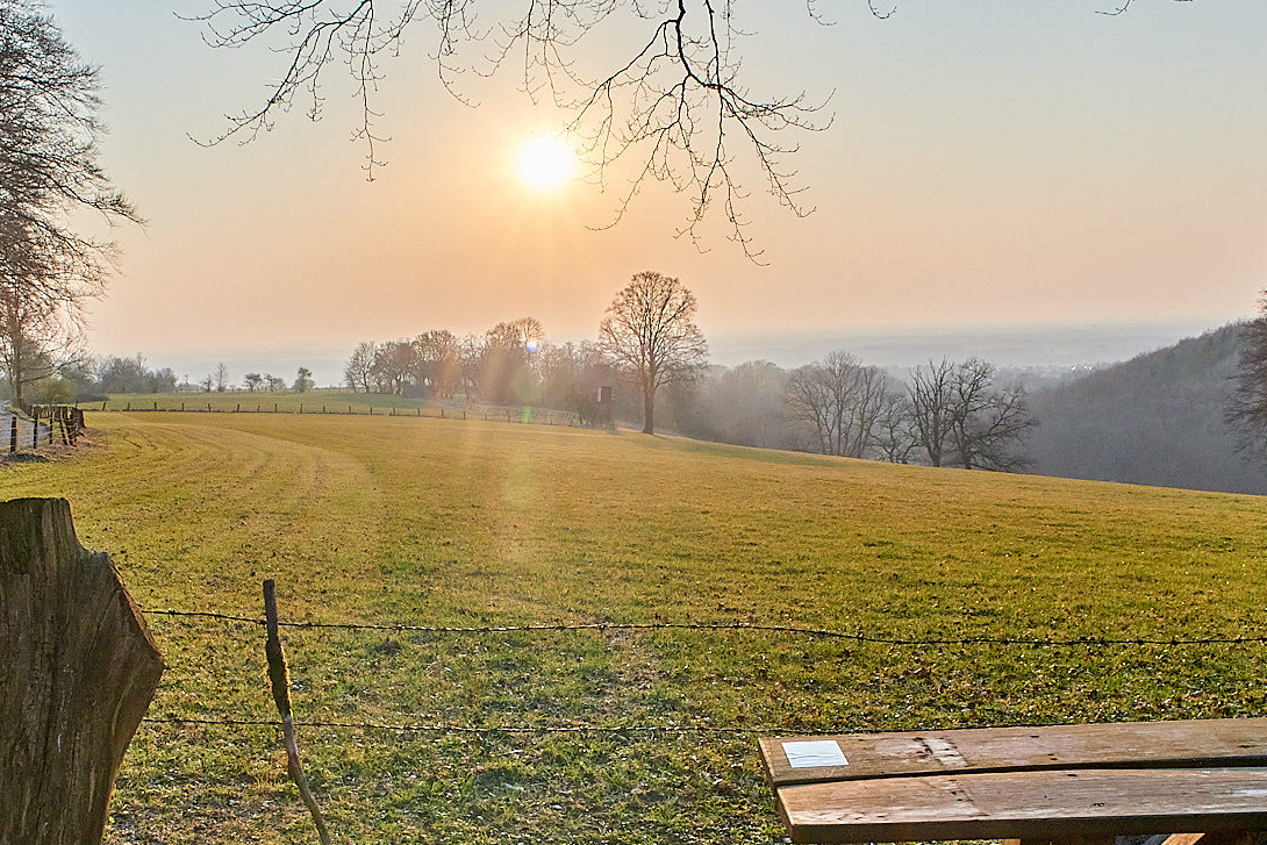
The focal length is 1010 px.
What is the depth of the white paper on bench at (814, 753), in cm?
220.5
